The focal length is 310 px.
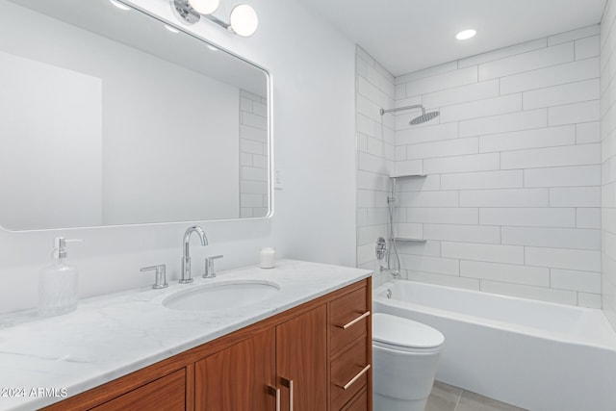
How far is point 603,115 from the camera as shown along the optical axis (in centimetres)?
210

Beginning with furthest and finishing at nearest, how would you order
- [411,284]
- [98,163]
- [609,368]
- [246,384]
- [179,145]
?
[411,284] > [609,368] > [179,145] > [98,163] > [246,384]

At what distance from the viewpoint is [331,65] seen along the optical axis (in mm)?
2199

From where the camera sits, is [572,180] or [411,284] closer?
[572,180]

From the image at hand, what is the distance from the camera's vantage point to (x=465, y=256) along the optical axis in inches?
107

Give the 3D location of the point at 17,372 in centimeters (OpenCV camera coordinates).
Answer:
(-49, 28, 53)

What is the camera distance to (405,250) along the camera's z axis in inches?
119

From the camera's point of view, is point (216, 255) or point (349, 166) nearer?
point (216, 255)

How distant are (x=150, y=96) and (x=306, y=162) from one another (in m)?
0.95

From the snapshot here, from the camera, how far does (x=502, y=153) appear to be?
2.55m

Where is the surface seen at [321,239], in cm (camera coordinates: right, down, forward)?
(9, 22, 204)

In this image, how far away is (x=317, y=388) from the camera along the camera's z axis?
107 centimetres

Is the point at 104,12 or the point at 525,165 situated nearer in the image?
the point at 104,12

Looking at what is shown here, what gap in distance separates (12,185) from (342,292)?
1.09m

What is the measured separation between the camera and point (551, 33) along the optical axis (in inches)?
92.3

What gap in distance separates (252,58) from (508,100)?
6.97 ft

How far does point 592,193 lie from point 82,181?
3004 millimetres

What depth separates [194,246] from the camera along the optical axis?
131cm

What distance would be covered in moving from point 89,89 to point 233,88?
2.05ft

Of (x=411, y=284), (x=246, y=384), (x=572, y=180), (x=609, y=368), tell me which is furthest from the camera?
(x=411, y=284)

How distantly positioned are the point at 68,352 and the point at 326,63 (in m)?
2.08

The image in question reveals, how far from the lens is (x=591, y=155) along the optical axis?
223 centimetres

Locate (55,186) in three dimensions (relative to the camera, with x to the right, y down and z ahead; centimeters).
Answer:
(-76, -6, 95)
